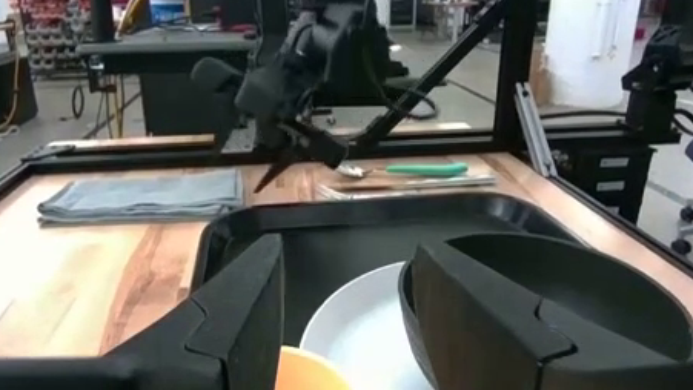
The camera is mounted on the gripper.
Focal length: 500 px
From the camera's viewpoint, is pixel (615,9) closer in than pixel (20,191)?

No.

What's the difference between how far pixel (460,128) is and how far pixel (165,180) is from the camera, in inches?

7.9

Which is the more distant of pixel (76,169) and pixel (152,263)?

pixel (76,169)

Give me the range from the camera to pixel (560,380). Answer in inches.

2.3

